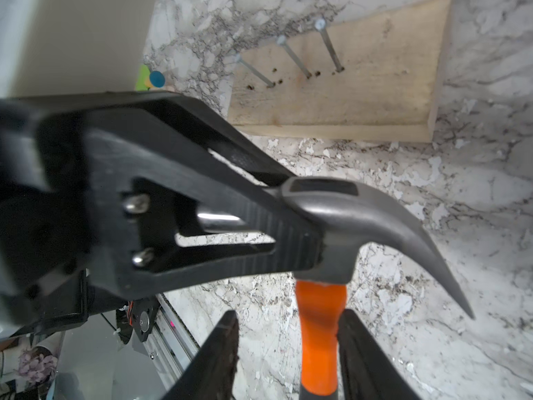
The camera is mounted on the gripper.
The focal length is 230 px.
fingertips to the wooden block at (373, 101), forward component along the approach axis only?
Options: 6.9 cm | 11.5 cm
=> 11.5 cm
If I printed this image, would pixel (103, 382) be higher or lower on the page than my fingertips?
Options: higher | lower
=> lower
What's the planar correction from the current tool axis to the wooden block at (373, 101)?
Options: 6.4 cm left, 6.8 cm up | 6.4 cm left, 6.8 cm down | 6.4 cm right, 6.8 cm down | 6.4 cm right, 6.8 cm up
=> 6.4 cm right, 6.8 cm up
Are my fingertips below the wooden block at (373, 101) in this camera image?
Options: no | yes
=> yes
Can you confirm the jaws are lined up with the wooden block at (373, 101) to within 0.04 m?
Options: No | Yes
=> No
